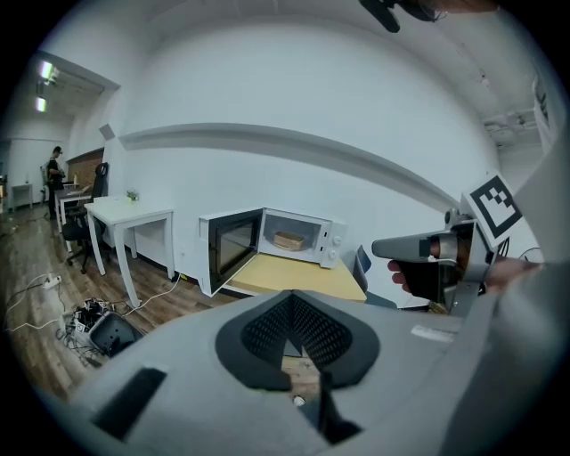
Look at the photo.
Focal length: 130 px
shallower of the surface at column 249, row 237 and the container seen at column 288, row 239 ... the surface at column 249, row 237
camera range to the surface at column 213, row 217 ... 316 millimetres
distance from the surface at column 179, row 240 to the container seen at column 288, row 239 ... 1137 millimetres
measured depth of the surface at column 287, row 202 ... 999 millimetres
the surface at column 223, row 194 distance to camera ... 1003 millimetres
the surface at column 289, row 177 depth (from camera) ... 960 millimetres
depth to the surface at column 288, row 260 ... 694 millimetres
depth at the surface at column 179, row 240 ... 1119 millimetres
